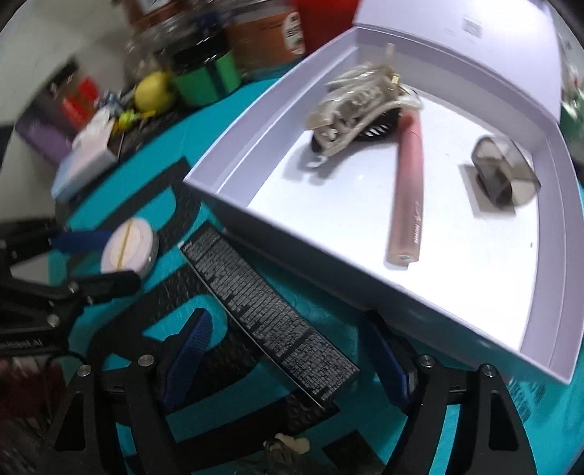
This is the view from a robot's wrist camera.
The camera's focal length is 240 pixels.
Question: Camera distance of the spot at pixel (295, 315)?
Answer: 11 centimeters

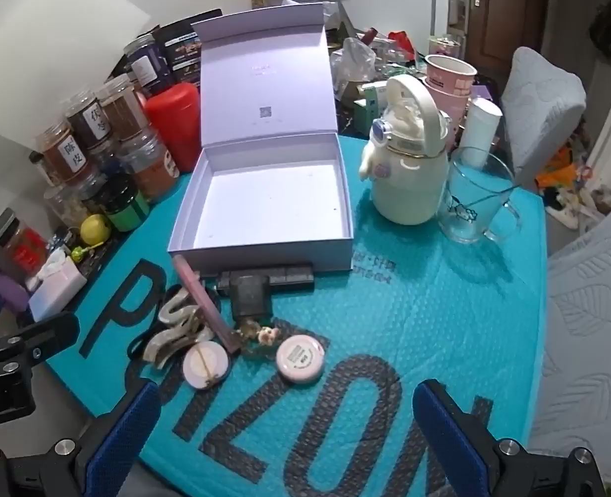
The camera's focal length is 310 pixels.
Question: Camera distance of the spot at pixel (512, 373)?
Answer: 27 centimeters

